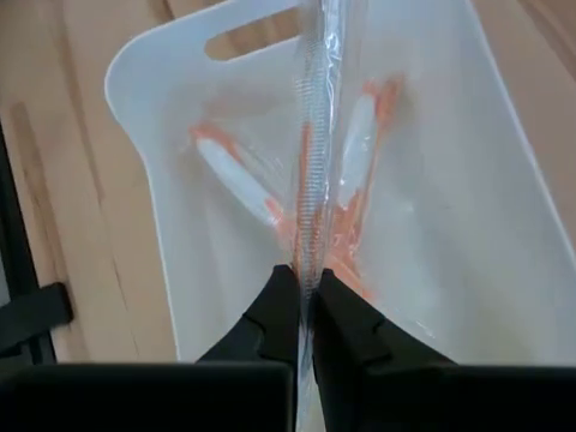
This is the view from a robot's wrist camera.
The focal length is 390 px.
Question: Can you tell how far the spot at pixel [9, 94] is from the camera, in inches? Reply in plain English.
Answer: The camera is separated from the spot at pixel [9, 94] by 10.4 inches.

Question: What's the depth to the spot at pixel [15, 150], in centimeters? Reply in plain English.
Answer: The depth of the spot at pixel [15, 150] is 25.3 centimeters.

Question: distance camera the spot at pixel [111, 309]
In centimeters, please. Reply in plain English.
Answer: The spot at pixel [111, 309] lies at roughly 21.8 centimeters from the camera.

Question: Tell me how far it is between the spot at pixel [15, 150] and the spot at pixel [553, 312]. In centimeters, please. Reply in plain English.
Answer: A straight line from the spot at pixel [15, 150] to the spot at pixel [553, 312] would be 32.5 centimeters long.

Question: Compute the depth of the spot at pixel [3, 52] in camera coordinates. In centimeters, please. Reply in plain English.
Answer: The range from the camera to the spot at pixel [3, 52] is 27.3 centimeters.

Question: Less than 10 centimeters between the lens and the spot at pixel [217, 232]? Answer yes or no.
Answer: No.

